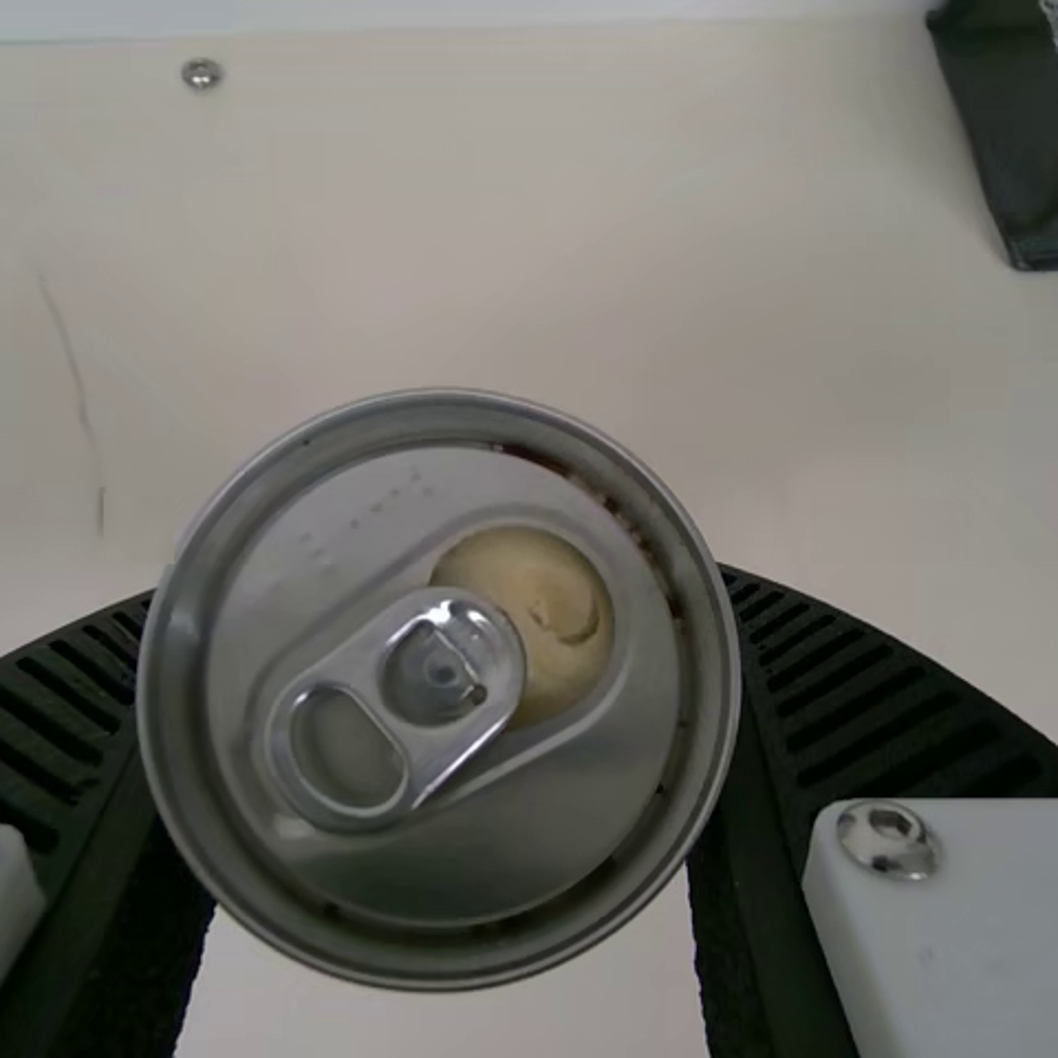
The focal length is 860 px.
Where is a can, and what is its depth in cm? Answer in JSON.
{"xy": [441, 684], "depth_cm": 8.6}
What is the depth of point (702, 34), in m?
0.35
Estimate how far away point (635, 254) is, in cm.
32.2
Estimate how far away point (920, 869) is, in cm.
6.5
